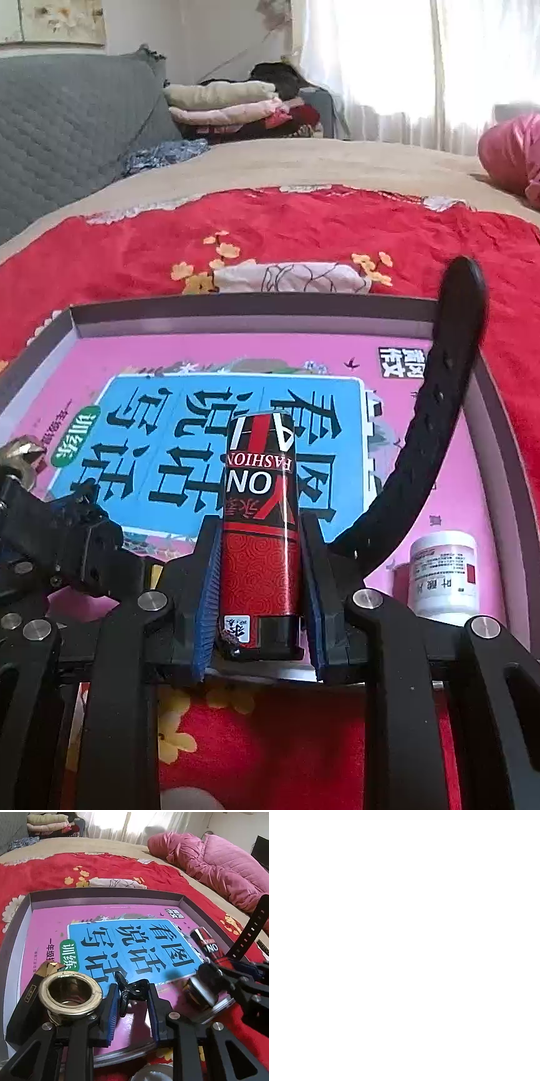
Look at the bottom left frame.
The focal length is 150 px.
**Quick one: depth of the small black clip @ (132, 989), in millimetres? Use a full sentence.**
In camera coordinates, the small black clip @ (132, 989) has a depth of 117 mm.

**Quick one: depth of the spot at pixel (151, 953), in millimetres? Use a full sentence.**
In camera coordinates, the spot at pixel (151, 953) has a depth of 178 mm.

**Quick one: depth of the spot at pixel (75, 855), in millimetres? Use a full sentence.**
In camera coordinates, the spot at pixel (75, 855) has a depth of 457 mm.

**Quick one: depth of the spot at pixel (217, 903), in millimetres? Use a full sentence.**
In camera coordinates, the spot at pixel (217, 903) has a depth of 491 mm.

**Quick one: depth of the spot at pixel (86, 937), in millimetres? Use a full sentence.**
In camera coordinates, the spot at pixel (86, 937) has a depth of 173 mm.

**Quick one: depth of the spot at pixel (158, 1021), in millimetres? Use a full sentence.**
In camera coordinates, the spot at pixel (158, 1021) has a depth of 74 mm.

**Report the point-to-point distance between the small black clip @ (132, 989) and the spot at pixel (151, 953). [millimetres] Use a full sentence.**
The Euclidean distance from the small black clip @ (132, 989) to the spot at pixel (151, 953) measures 71 mm.

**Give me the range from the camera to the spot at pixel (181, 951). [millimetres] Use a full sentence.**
The spot at pixel (181, 951) appears at a camera distance of 197 mm.

